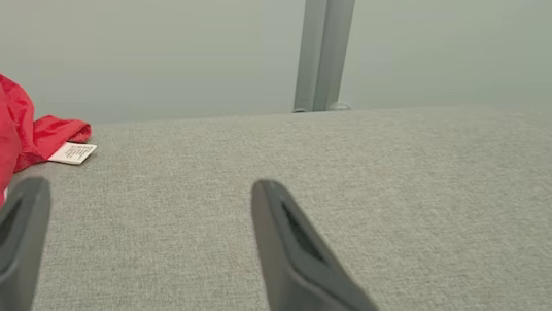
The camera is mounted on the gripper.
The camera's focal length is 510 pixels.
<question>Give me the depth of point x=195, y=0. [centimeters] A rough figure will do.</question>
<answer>About 70 cm</answer>
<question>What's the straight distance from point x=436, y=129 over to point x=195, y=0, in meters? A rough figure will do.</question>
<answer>About 0.38 m</answer>
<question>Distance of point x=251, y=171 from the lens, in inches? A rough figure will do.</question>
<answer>About 15 in</answer>
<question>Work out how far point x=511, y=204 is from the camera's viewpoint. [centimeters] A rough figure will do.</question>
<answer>About 37 cm</answer>
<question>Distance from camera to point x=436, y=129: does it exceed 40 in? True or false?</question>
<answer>False</answer>
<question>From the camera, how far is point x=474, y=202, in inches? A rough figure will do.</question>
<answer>About 14 in</answer>
